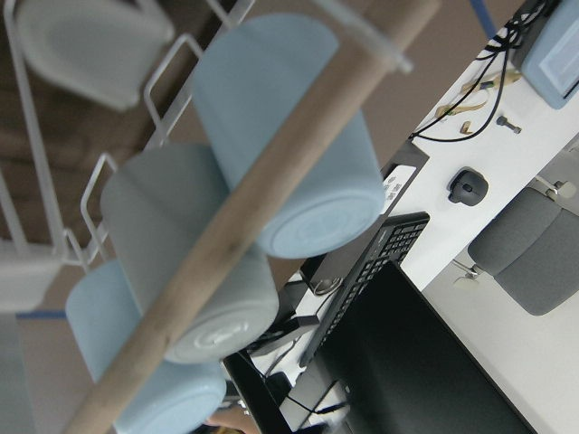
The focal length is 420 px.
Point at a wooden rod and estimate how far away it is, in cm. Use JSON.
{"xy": [355, 70], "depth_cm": 10.0}
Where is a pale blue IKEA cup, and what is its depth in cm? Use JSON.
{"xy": [254, 72], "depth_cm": 16.3}
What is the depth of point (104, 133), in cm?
26.4
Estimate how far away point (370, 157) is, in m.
0.166
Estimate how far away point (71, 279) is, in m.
0.329
